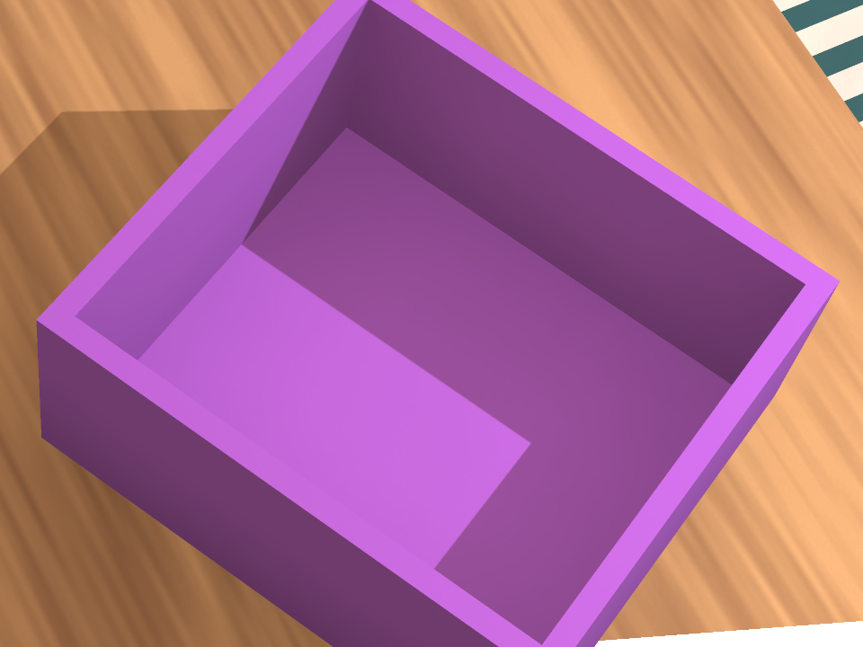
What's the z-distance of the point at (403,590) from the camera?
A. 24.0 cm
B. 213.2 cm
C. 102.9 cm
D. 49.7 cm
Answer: D
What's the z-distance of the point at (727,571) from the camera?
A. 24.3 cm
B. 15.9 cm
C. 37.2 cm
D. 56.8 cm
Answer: D
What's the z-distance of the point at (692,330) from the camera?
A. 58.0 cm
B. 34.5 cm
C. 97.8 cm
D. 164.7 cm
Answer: A
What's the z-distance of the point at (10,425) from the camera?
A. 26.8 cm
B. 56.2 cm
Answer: B
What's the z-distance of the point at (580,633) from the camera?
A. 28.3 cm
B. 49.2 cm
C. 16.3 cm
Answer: B
